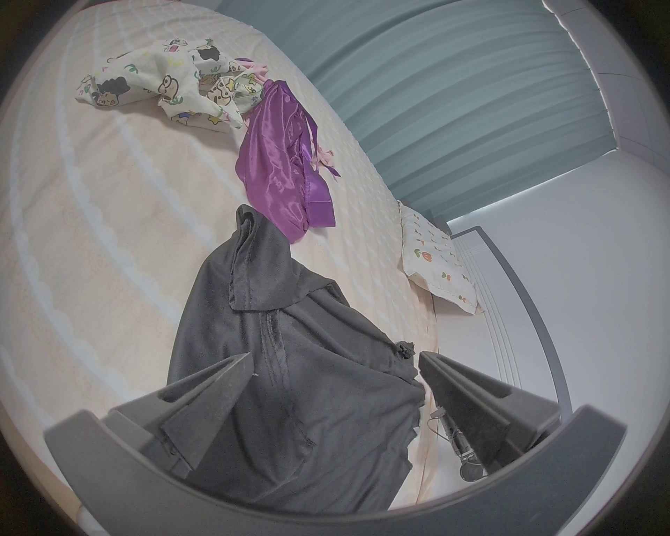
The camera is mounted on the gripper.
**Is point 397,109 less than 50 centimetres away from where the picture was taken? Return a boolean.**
False

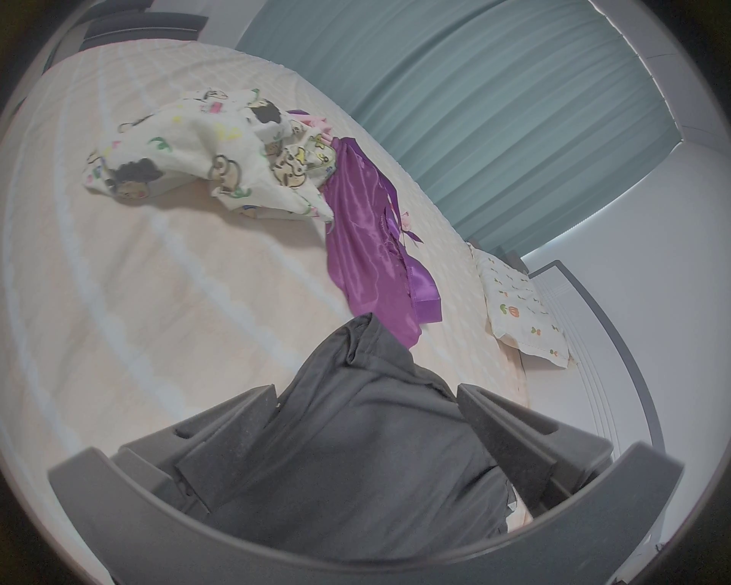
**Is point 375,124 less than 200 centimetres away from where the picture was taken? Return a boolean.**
True

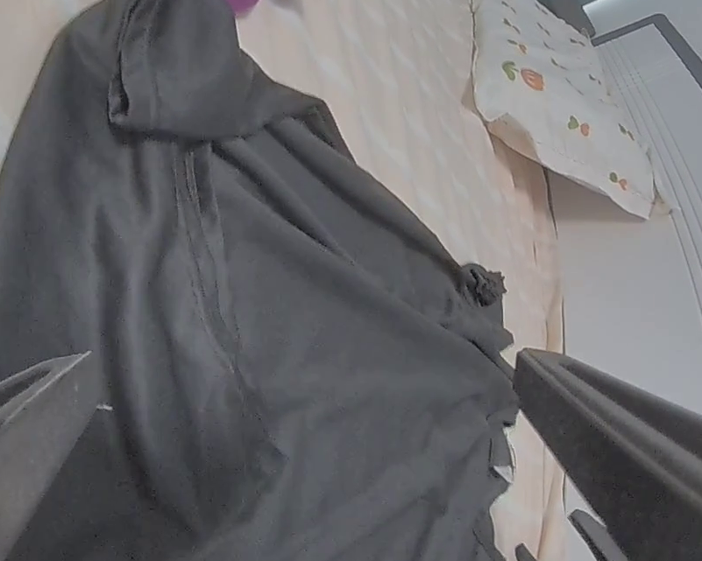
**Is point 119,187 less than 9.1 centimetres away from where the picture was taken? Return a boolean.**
False

